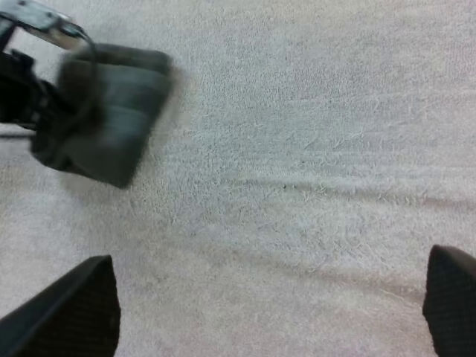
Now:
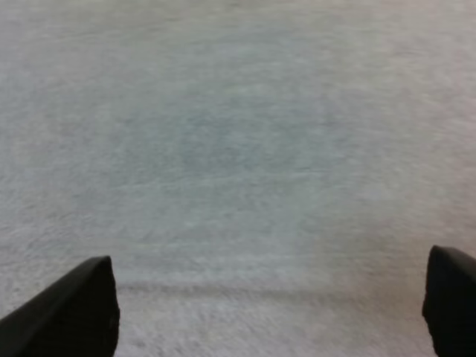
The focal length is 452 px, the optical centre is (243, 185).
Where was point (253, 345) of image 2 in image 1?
[411, 244]
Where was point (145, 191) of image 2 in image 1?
[312, 104]
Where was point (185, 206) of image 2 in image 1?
[350, 118]
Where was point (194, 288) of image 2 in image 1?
[355, 191]
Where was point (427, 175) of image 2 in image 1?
out of view
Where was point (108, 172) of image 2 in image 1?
[279, 87]
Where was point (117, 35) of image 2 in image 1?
out of view
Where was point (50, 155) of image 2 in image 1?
[228, 72]
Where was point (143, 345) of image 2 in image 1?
[305, 235]
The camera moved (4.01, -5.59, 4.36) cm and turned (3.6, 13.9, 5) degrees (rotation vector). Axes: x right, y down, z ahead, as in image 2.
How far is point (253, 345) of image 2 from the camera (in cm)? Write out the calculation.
Match in image 1: (411, 244)
Lens distortion: small
Corrected for the turn = (411, 244) rotated by (-3.6, -13.9, -5) degrees = (301, 259)
Shift in y = 259 - 345 = -86 px
Pixels from centre = 259 - 185 = 74 px
Depth = (focal length * move down - pixels from centre * move ahead) / shift = (452 * (-5.59) - 74 * 4.36) / (-86) = (-2526.68 - 322.64) / (-86) = -2849.32 / (-86) = 33.1 cm
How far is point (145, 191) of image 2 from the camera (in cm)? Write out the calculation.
Match in image 1: (312, 104)
Lens distortion: small
Corrected for the turn = (312, 104) rotated by (-3.6, -13.9, -5) degrees = (196, 133)
Shift in y = 133 - 191 = -58 px
Pixels from centre = 133 - 185 = -52 px
Depth = (focal length * move down - pixels from centre * move ahead) / shift = (452 * (-5.59) - (-52) * 4.36) / (-58) = (-2526.68 - (-226.72)) / (-58) = -2299.96 / (-58) = 39.7 cm
